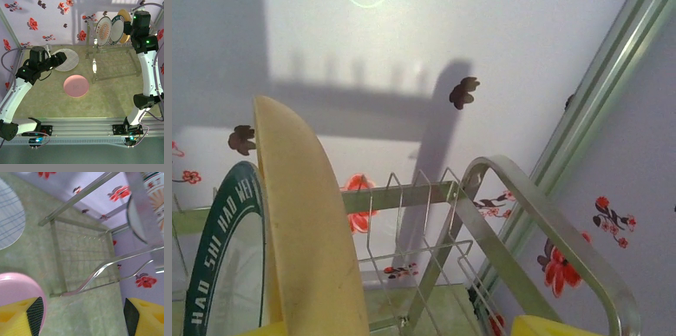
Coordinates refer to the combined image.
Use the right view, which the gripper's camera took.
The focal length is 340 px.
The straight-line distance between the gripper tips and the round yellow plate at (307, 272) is thirty-two millimetres.
